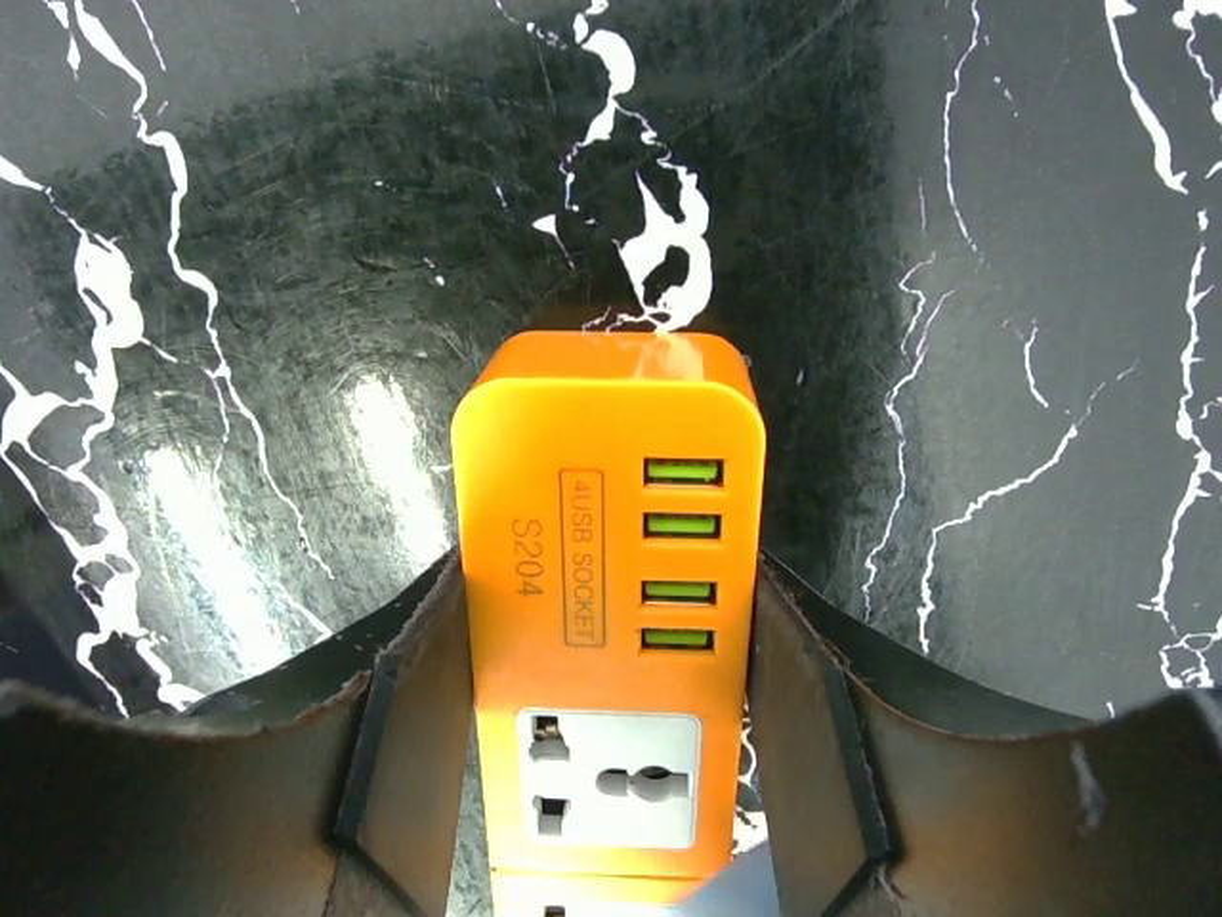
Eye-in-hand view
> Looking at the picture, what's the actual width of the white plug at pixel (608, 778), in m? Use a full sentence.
Edge to edge, the white plug at pixel (608, 778) spans 0.033 metres.
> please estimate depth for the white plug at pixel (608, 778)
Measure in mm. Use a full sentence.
From the viewpoint of this photo, the white plug at pixel (608, 778) is 142 millimetres away.
